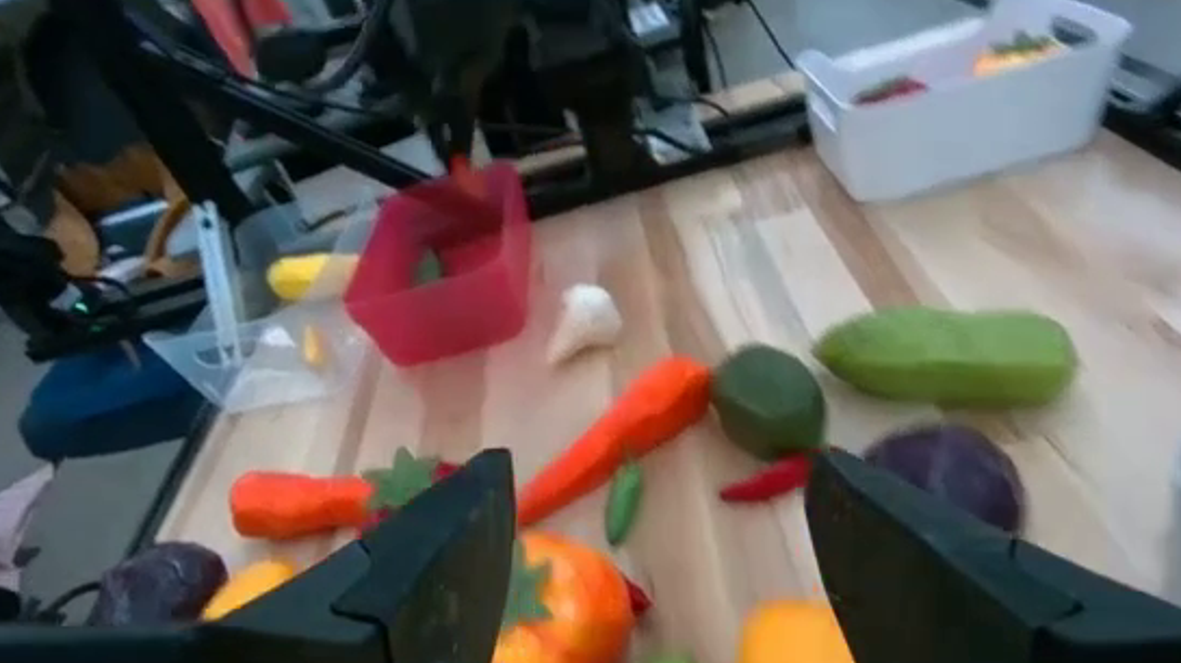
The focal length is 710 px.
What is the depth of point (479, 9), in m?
0.35
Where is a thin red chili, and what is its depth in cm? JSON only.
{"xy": [783, 477], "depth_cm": 35.7}
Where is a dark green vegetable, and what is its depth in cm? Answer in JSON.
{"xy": [627, 484], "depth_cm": 38.7}
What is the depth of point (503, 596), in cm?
9.7
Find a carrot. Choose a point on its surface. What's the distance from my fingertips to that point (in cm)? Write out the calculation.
Where the fingertips would meet: at (668, 480), depth ≈ 10.9 cm
Carrot: at (287, 505), depth ≈ 41.3 cm
Forward = object depth - fingertip depth = 41.3 - 10.9 = 30.4 cm
Right of the fingertips ≈ -19.5 cm
Down from the fingertips ≈ 6.7 cm
Distance = √(forward² + right² + down²) = √(30.4² + (-19.5)² + 6.7²) = 36.7 cm
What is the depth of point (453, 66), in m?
0.38
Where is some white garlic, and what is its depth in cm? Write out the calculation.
Pixel: (590, 317)
Edge pixels: (567, 290), (588, 347)
Span in pixels = √((588 - 567)² + (347 - 290)²) = 61 px
Physical span ≈ 4.2 cm
Depth = focal length · physical span / span in pixels = 710 · 4.2 / 61 = 48.9 cm
